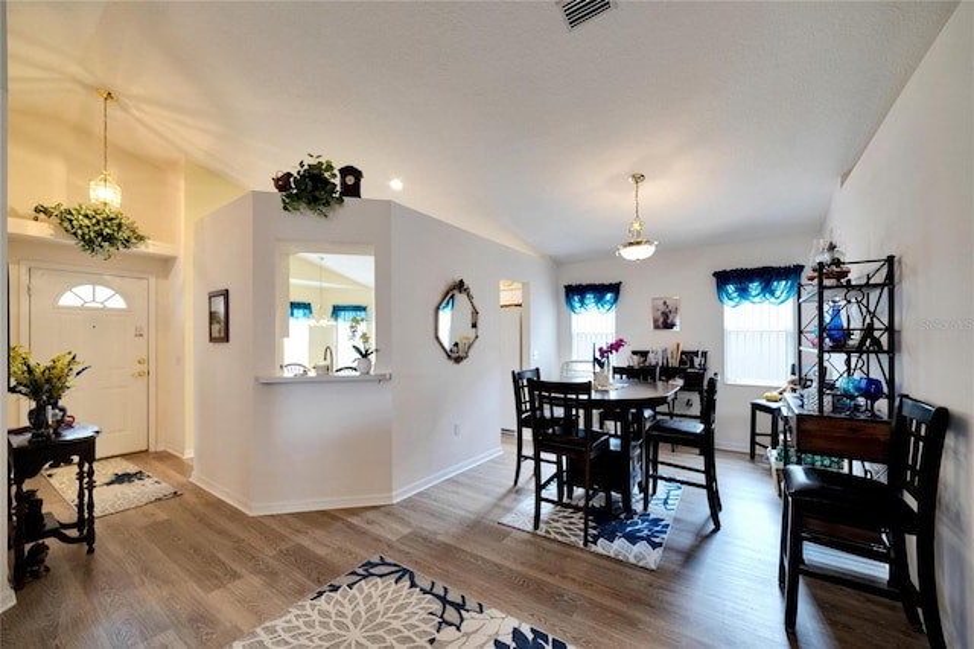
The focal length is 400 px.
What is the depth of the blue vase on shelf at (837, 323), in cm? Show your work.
Opposite edges: (833, 303), (836, 348)
True size ≈ 26.4 cm
Apparent size = √((836 − 833)² + (348 − 303)²) = 45 px
Distance from the camera = focal length × true size / apparent size = 400 × 26.4 / 45 = 234.7 cm
